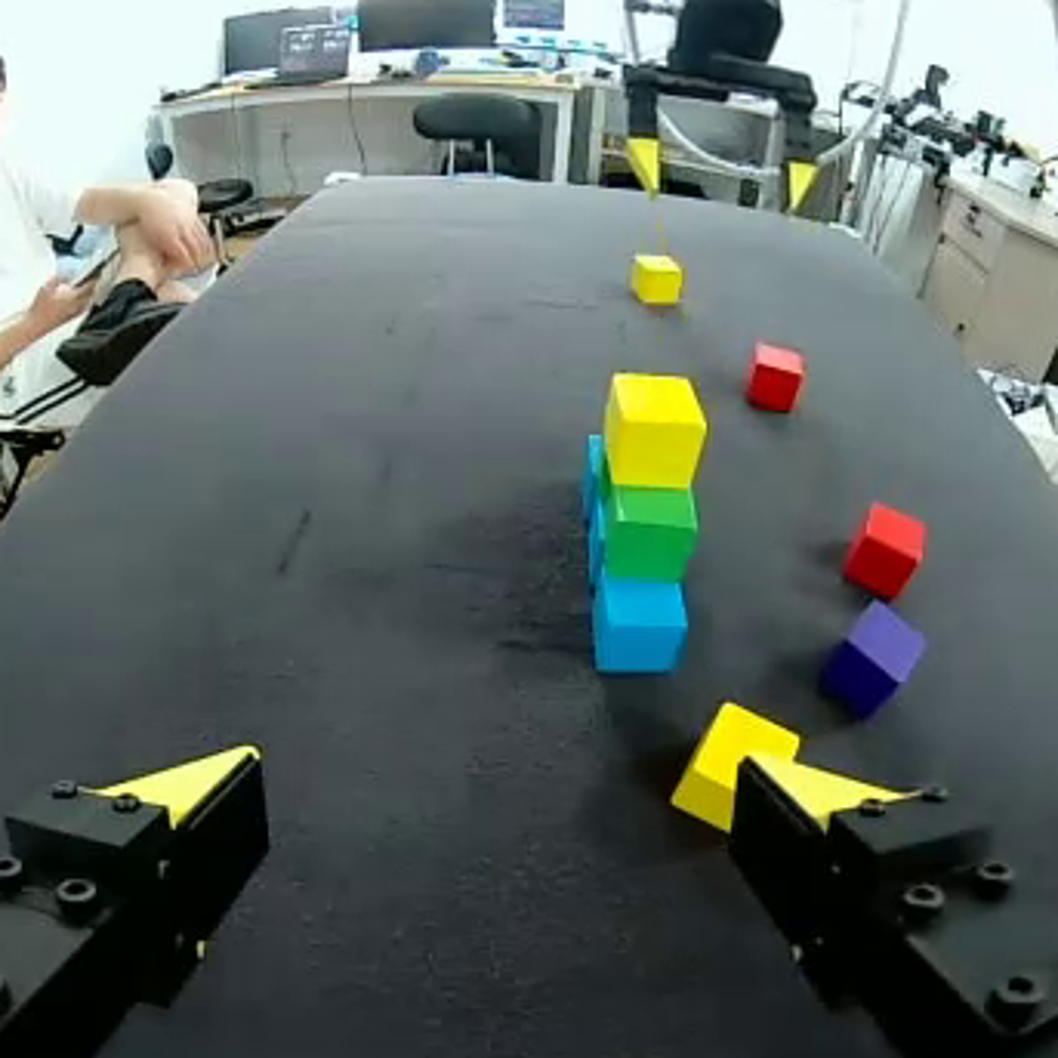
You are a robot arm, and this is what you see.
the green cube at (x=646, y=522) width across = 3.2 centimetres
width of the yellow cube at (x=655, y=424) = 3.5 centimetres
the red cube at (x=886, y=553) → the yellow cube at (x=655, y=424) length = 14.4 centimetres
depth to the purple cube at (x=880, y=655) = 21.8 centimetres
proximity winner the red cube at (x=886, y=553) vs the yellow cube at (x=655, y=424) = The yellow cube
